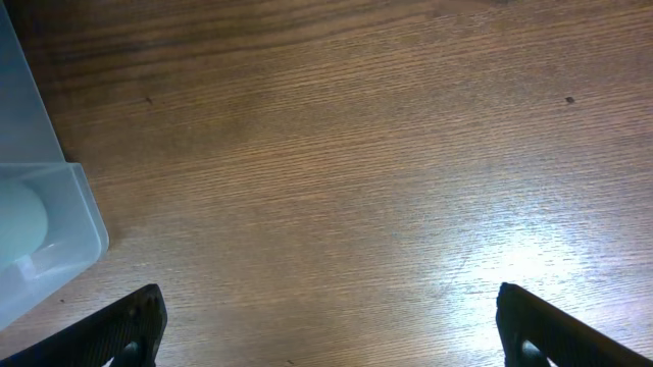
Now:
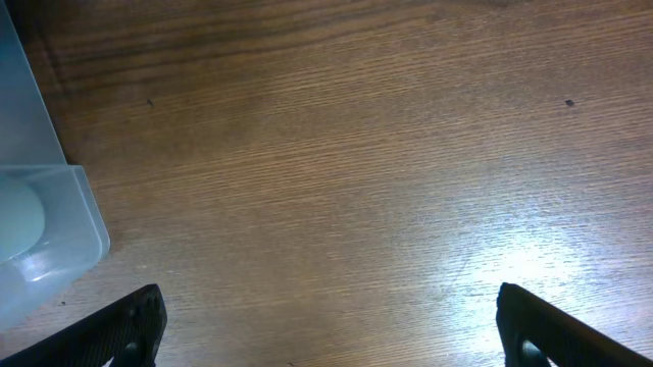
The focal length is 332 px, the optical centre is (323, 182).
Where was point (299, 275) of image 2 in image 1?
[298, 273]
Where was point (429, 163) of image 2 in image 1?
[428, 161]
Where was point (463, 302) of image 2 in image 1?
[463, 300]
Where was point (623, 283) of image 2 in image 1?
[623, 281]
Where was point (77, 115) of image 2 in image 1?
[75, 113]
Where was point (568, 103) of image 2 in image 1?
[569, 100]
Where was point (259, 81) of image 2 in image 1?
[258, 78]
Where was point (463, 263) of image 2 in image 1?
[463, 261]
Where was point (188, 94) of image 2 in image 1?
[186, 91]
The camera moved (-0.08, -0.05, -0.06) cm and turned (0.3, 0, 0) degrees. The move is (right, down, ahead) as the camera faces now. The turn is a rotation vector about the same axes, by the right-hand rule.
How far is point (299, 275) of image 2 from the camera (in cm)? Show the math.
Same point in image 1: (298, 273)
Lens distortion: small
Corrected for the turn = (298, 273) rotated by (-0.3, 0, 0) degrees = (298, 275)
Parallax in x = 298 - 299 = -1 px, too small to triangulate
Estimated depth ≈ 24.4 cm
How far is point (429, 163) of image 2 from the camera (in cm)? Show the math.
Same point in image 1: (428, 161)
Lens distortion: small
Corrected for the turn = (428, 161) rotated by (-0.3, 0, 0) degrees = (428, 163)
Parallax in x = 428 - 429 = -1 px, too small to triangulate
Estimated depth ≈ 22.9 cm
